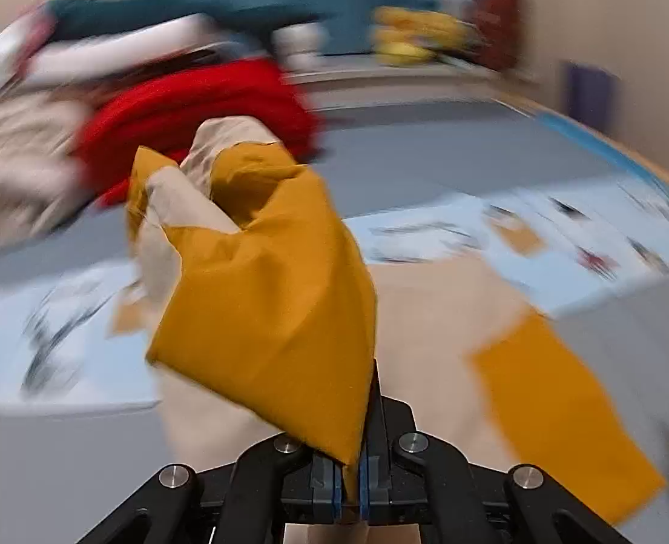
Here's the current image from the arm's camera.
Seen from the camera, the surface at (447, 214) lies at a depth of 621 millimeters.
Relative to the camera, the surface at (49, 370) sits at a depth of 394 millimeters.
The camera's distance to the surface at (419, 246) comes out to 551 millimeters.
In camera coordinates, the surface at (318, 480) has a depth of 72 millimeters.
